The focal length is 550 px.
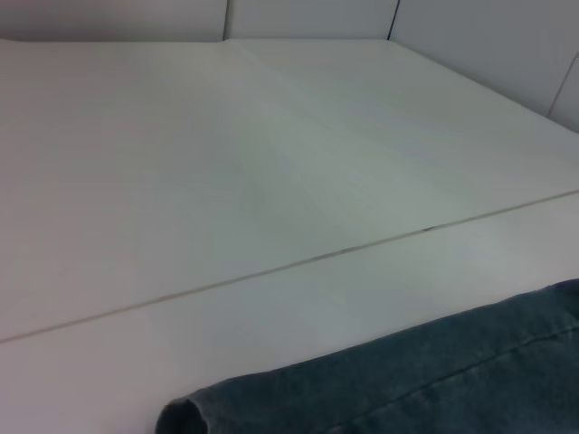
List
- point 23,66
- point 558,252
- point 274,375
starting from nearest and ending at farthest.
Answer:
point 274,375
point 558,252
point 23,66

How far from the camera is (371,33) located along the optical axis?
117.2 cm

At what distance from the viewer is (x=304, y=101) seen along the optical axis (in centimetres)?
80.5

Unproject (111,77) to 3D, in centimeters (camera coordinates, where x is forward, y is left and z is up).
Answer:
(75.1, 23.2, 19.3)

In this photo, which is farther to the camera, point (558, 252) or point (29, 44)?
point (29, 44)

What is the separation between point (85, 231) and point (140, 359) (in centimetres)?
14.8

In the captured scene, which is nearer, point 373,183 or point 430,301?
point 430,301

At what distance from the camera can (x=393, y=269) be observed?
488 mm

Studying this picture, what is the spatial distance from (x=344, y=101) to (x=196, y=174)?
34.8cm

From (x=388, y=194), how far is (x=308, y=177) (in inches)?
3.56

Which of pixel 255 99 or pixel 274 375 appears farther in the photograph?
pixel 255 99

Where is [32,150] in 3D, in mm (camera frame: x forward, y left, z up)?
(552, 249, 69)

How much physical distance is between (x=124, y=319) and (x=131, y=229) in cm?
10.9

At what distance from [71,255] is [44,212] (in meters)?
0.07

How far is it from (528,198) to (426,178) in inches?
4.87

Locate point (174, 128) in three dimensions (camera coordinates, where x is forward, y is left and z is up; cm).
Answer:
(65.2, 12.9, 10.8)

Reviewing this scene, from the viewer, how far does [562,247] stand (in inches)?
22.73

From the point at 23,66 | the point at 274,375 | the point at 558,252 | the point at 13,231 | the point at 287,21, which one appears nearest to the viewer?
the point at 274,375

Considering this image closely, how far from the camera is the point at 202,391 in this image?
32.8 centimetres

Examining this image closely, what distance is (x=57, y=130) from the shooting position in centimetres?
59.7

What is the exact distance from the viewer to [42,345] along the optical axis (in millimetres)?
351

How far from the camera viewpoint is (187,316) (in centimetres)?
39.5

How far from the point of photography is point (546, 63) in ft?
3.11
